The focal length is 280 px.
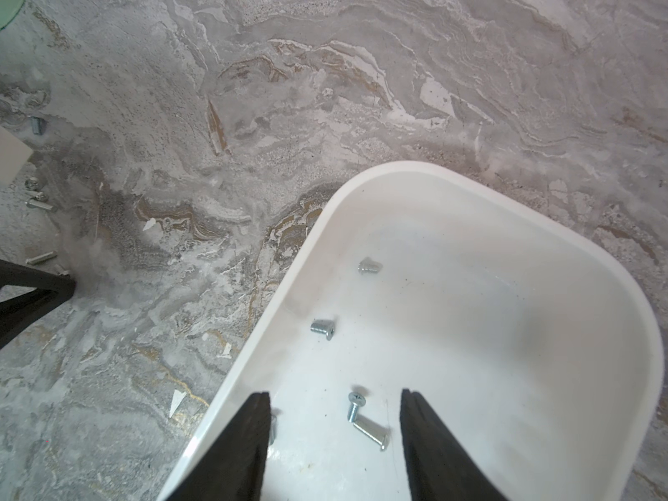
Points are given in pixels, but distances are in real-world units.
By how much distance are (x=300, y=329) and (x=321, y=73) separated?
0.665ft

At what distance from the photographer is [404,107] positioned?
0.229 m

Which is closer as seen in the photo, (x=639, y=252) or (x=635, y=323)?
(x=635, y=323)

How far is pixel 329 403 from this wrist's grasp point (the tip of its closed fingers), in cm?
11.0

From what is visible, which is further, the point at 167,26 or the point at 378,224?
the point at 167,26

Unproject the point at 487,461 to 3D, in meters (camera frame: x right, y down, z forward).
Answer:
(0.097, 0.124, 0.177)

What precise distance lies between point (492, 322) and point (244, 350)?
16.0cm

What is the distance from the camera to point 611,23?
21.7 cm

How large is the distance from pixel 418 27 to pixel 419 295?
215 mm

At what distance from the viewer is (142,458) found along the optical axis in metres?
0.209

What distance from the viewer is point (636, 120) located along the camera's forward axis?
0.202m

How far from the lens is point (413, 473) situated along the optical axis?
84 millimetres

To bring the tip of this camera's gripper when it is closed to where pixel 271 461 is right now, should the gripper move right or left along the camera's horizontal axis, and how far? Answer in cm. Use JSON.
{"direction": "left", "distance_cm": 4.4}

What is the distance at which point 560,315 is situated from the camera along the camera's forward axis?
17.3cm

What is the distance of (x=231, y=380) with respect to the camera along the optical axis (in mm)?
142

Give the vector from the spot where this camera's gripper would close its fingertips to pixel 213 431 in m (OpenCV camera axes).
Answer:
(-0.064, 0.037, 0.050)

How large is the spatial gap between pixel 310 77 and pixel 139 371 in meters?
0.265

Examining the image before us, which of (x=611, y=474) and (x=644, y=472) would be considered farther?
(x=644, y=472)

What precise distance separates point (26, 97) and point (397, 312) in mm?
412

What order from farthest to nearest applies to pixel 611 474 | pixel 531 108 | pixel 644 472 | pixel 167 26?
1. pixel 167 26
2. pixel 531 108
3. pixel 644 472
4. pixel 611 474

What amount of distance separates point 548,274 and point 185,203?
0.877ft

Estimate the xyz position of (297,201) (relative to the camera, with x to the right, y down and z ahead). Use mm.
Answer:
(-30, -37, 227)

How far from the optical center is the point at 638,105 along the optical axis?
0.204 m

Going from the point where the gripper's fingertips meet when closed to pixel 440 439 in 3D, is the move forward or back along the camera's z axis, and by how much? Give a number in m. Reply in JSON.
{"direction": "back", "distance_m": 0.026}

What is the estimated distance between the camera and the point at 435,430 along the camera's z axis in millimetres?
73

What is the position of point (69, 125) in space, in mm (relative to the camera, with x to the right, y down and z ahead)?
(-255, -113, 272)

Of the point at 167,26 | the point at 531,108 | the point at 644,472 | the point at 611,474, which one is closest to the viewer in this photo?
the point at 611,474
